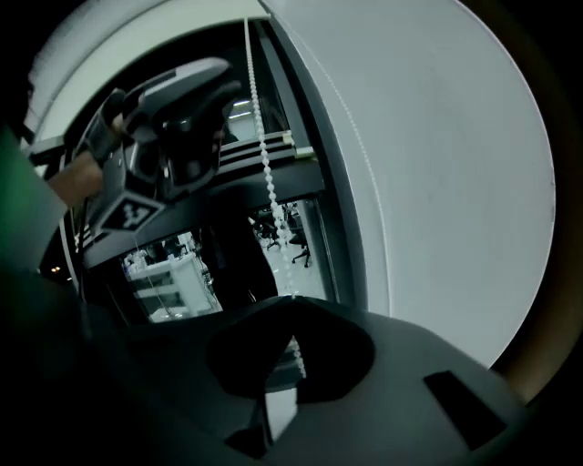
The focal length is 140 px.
The scene depth at the surface at (303, 147) is 9.5 inches.
The camera is separated from the surface at (215, 181) by 9.1 inches.
The distance from the camera to the surface at (299, 127) comes out to 9.2 inches.
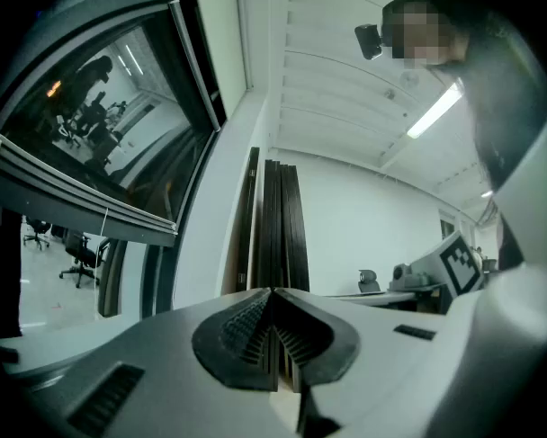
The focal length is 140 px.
The scene depth at the surface at (304, 166) is 88.0 inches.
The camera is separated from the surface at (384, 172) by 88.7 inches.
The distance from the camera to the surface at (229, 260) comes out to 31.5 inches.
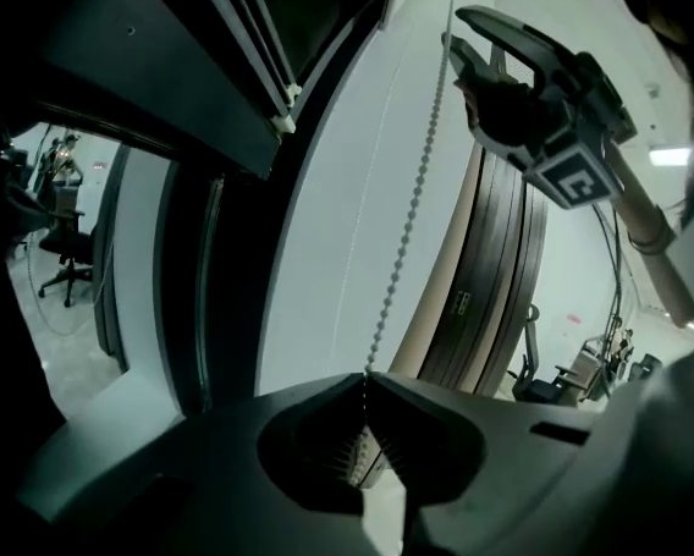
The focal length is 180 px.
The scene depth at the surface at (329, 116) is 9.1 inches.
The camera is separated from the surface at (221, 183) by 9.5 inches.
The distance from the camera to the surface at (329, 199) comes out to 10.2 inches.
